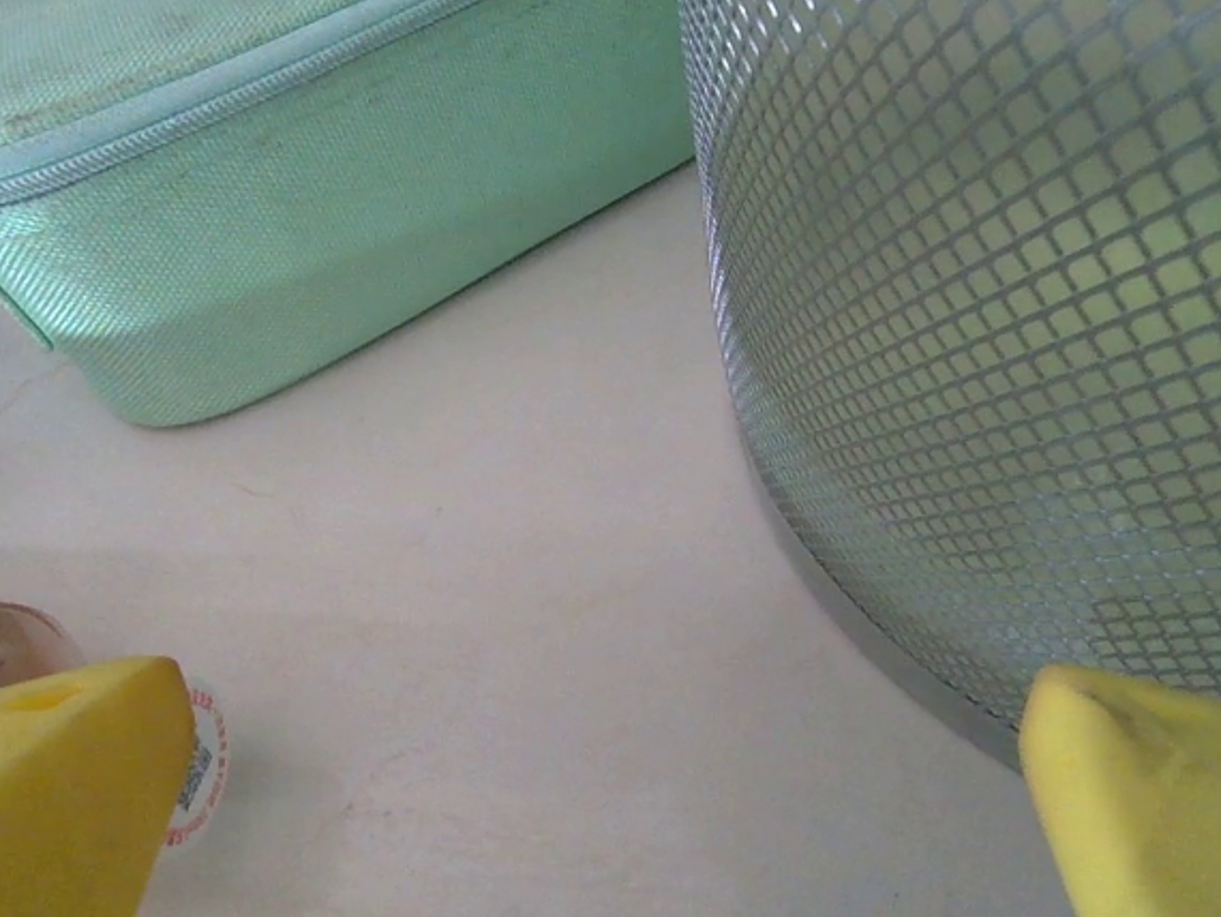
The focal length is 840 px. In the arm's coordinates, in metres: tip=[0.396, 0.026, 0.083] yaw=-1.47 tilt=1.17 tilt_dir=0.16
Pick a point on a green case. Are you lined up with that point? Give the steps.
Green case: at (281, 211)
Where the gripper would land if lowered straight down: (658, 847)
Gap right in the image: about -0.076 m
Gap up in the image: about 0.121 m
Image right, in the arm's axes = (cos(yaw), sin(yaw)) = (cos(-1.47), sin(-1.47)) = (0.101, -0.995)
Image up, in the arm's axes = (-sin(yaw), cos(yaw)) = (0.995, 0.101)
Move = gap right * image right + gap up * image up = -0.076 * (0.101, -0.995) + 0.121 * (0.995, 0.101) = (0.113, 0.088) m
Target = tip + move = (0.396, 0.026) + (0.113, 0.088) = (0.509, 0.114) m
Distance to move = sqrt(0.113^2 + 0.088^2) = 0.143 m
Lined up (within 0.02 m)? 0.143 >= 0.02, so no
